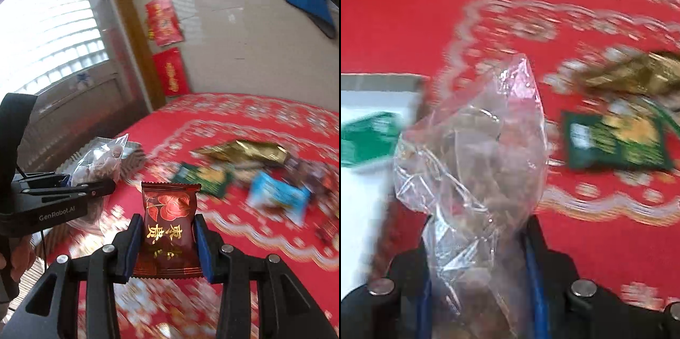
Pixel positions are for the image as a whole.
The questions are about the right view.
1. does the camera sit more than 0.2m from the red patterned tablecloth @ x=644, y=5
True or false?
true
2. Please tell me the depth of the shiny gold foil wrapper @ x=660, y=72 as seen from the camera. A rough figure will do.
Looks like 27cm.
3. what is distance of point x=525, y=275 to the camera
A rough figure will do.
10cm or so.
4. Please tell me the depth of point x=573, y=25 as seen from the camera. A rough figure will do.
35cm.
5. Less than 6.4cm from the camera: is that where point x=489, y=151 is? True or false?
false
